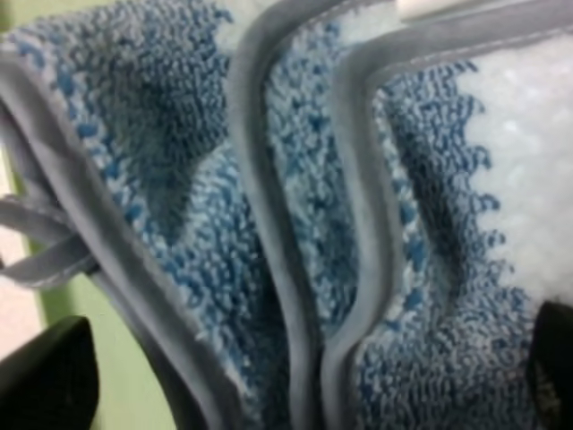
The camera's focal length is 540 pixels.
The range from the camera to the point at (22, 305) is 24.3 cm.
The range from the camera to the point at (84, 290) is 22.9 cm.
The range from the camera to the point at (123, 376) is 23.2 cm.
